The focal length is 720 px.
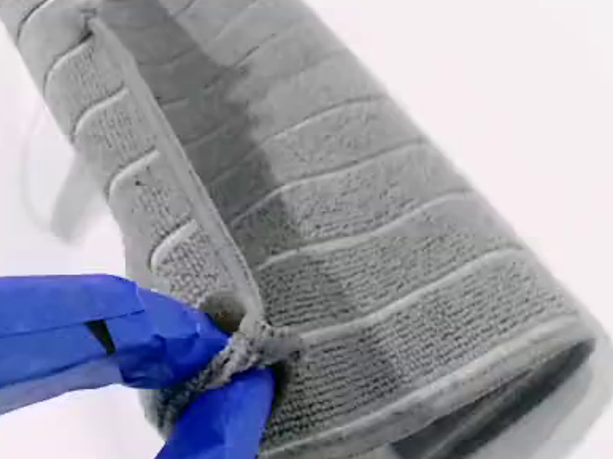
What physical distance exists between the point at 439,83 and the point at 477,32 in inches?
0.72

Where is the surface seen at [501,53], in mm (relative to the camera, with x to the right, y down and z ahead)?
(58, -52, 219)

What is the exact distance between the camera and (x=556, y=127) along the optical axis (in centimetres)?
20.3

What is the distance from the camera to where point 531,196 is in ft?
0.666

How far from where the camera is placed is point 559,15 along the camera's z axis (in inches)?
8.21

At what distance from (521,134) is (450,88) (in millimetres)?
30

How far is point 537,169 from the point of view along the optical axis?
0.668 ft

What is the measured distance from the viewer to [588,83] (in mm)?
200

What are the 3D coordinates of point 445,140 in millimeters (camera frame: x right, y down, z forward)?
(43, -28, 226)

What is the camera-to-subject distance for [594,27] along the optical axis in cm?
20.1

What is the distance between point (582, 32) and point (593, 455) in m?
0.115

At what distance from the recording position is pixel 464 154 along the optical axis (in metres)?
0.220

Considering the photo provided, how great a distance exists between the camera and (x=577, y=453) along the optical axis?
185 mm

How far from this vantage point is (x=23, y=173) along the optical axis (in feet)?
1.351

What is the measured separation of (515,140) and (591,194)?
2.9cm

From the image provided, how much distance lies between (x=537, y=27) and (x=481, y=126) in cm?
3.1

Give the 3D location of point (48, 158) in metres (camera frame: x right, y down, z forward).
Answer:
(-0.140, -0.038, 0.396)

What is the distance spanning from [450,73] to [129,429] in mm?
205
